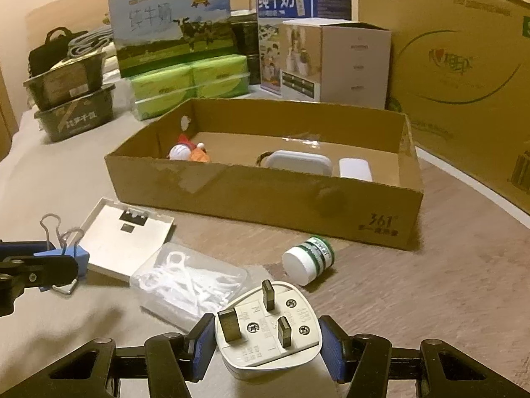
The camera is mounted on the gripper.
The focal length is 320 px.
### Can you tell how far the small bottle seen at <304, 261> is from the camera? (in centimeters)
23.5 centimeters, roughly.

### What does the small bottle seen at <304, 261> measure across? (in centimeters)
It's about 2.8 centimeters across.

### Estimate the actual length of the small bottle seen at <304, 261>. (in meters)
around 0.042 meters

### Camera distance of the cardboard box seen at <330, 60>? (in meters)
Roughly 0.372 meters from the viewpoint.

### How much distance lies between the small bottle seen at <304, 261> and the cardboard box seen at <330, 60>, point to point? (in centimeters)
Approximately 30.5 centimeters.

